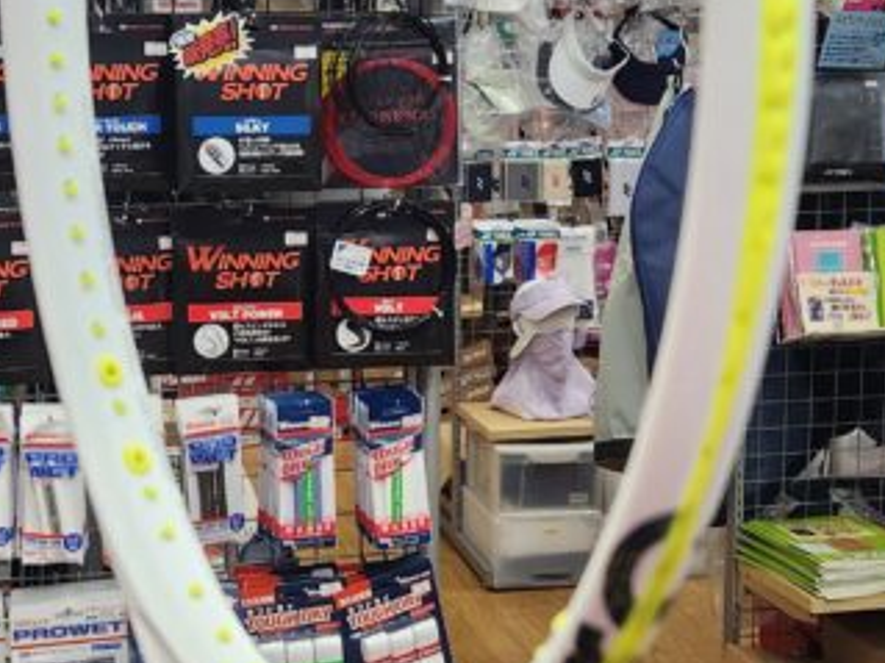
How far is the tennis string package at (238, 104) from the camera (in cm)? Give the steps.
Edge pixels: (247, 16), (247, 197)
Physical size ≈ 17.2 cm
Size in pixels = 197 - 16 = 181 px
Focal length ≈ 1890 px
Depth = focal length * physical size / size in pixels = 1890 * 17.2 / 181 = 179.6 cm
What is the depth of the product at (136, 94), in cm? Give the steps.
Edge pixels: (129, 21), (133, 195)
Physical size ≈ 16.4 cm
Size in pixels = sqrt((133 - 129)^2 + (195 - 21)^2) = 174 px
Depth = focal length * physical size / size in pixels = 1890 * 16.4 / 174 = 178.1 cm
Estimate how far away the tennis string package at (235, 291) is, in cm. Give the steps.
Edge pixels: (241, 209), (241, 373)
Physical size ≈ 16.3 cm
Size in pixels = 373 - 209 = 164 px
Depth = focal length * physical size / size in pixels = 1890 * 16.3 / 164 = 187.8 cm
